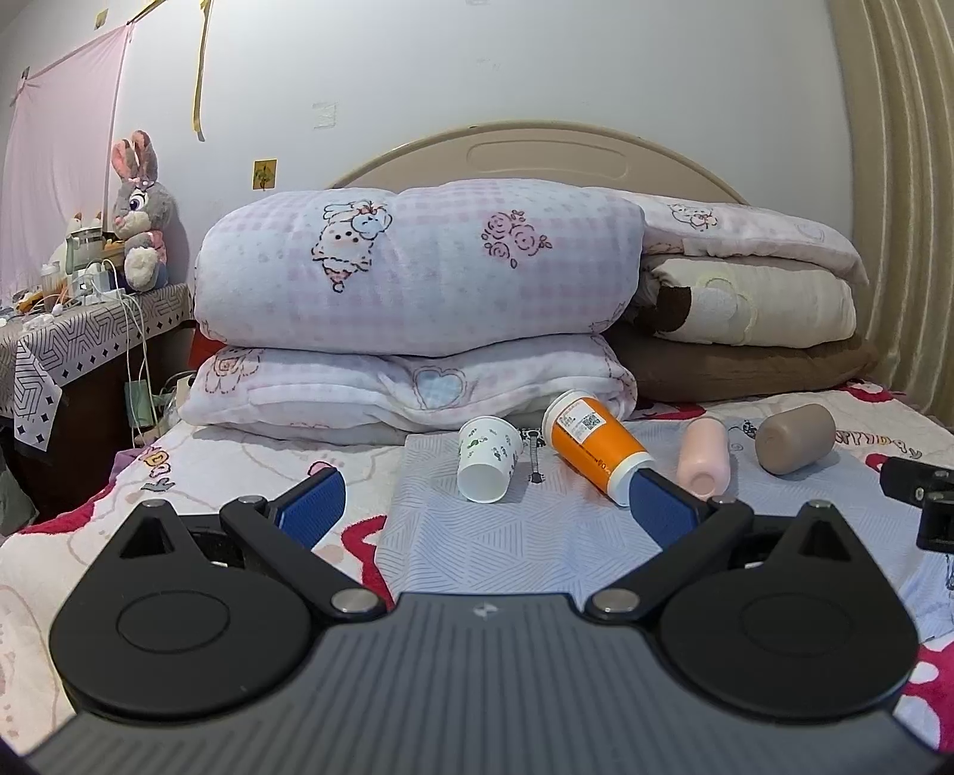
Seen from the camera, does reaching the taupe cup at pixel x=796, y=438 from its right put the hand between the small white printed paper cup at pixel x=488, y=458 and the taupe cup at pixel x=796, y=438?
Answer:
no
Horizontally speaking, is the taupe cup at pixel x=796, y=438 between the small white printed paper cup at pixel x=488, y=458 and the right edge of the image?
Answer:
yes
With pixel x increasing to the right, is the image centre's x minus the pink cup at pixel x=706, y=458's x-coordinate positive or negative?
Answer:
negative
